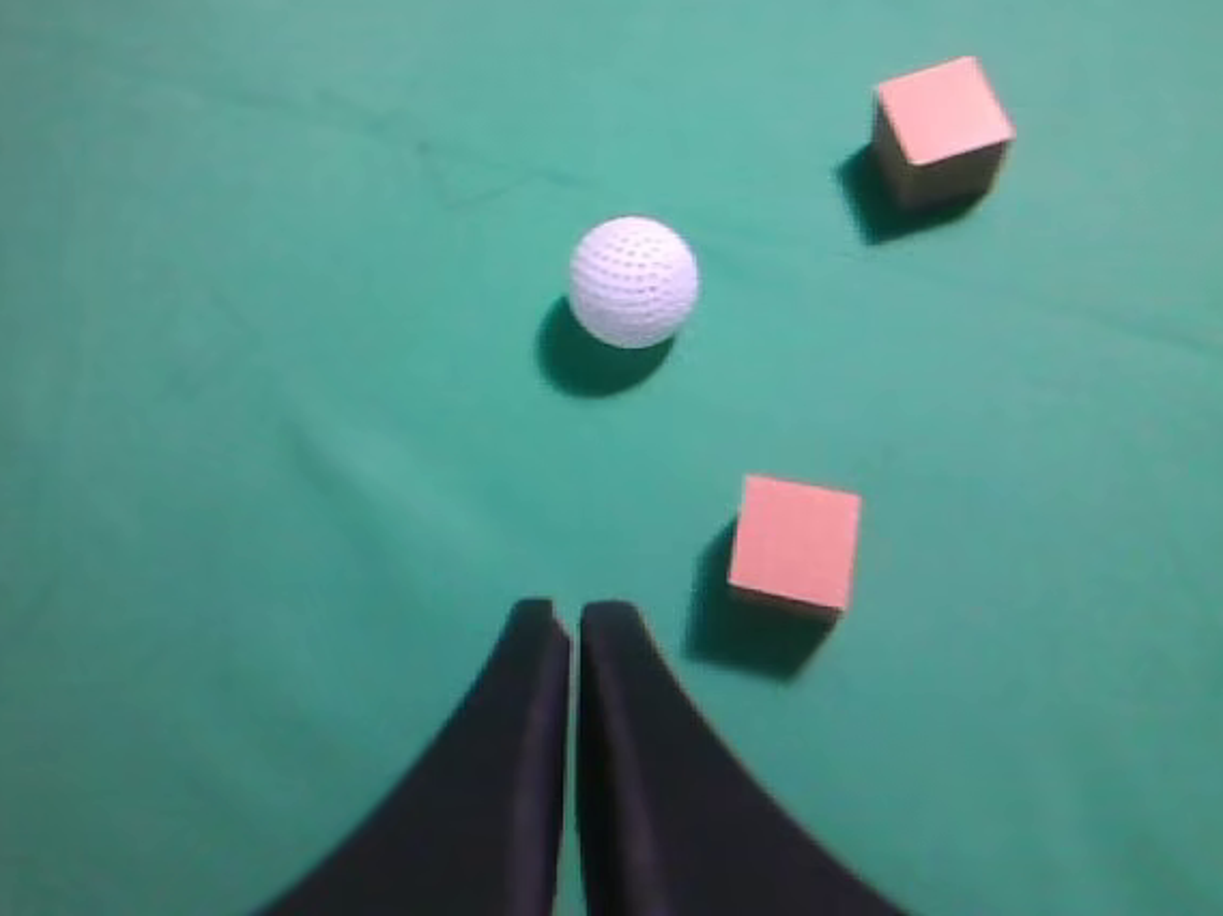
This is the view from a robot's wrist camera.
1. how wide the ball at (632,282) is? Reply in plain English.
The breadth of the ball at (632,282) is about 1.5 in.
